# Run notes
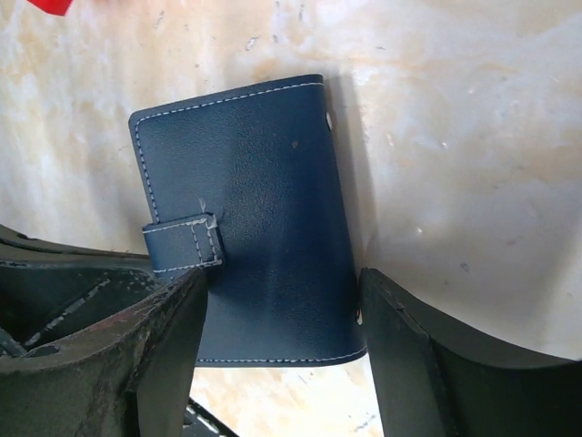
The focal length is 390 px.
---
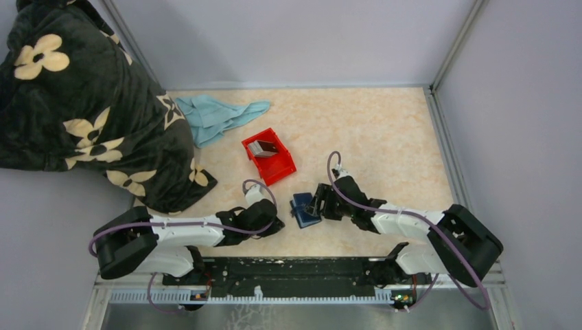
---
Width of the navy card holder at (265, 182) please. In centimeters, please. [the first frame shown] roughly 7.9 centimeters
